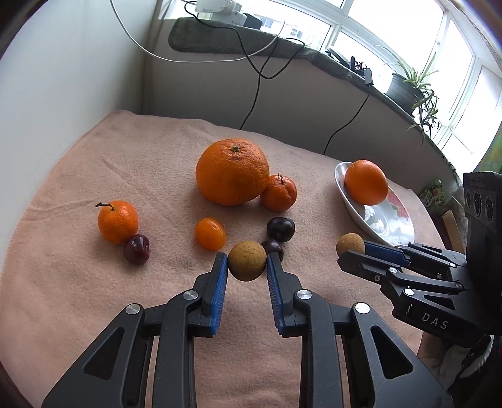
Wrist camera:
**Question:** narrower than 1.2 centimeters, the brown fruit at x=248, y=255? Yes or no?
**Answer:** No.

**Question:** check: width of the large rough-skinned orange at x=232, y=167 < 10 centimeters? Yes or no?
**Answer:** Yes.

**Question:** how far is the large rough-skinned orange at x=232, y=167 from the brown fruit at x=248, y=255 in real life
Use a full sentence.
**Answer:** The large rough-skinned orange at x=232, y=167 lies at a distance from the brown fruit at x=248, y=255 of about 8.4 centimeters.

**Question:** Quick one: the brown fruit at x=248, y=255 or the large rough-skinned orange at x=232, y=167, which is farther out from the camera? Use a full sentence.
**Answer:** Comparing the large rough-skinned orange at x=232, y=167 with the brown fruit at x=248, y=255, the object at greater depth is the large rough-skinned orange.

